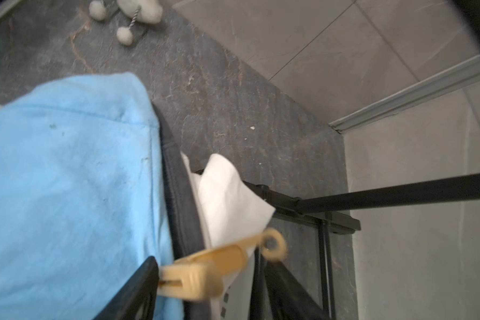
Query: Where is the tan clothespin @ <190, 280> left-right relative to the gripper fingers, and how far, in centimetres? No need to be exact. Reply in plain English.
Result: Laterally, the tan clothespin @ <190, 280> lies away from the gripper tips by 1cm left.
